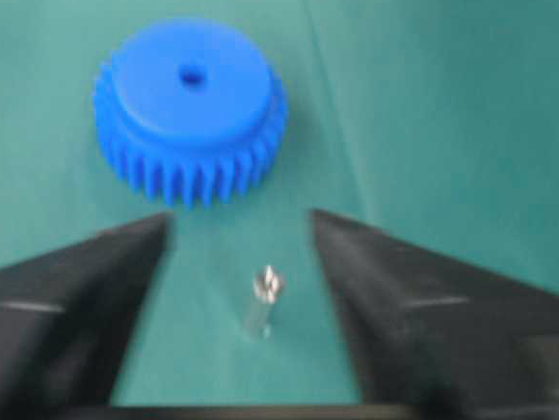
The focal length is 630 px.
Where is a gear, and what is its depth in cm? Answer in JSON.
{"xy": [189, 103], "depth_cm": 26.6}
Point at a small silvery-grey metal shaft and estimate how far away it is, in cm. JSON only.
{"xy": [260, 314], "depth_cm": 24.2}
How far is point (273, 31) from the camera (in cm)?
34.7
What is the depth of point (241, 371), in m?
0.249
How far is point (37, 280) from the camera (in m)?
0.099
